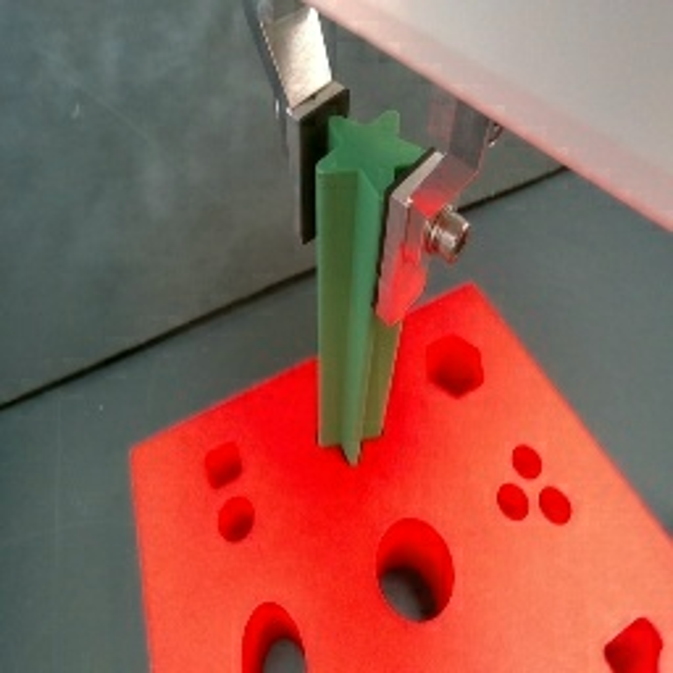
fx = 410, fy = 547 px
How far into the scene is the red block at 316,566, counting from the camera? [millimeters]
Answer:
192 millimetres
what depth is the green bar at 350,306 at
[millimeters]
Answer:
159 millimetres
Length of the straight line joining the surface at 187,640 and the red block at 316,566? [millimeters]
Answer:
61 millimetres
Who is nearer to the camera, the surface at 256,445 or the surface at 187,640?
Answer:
the surface at 187,640
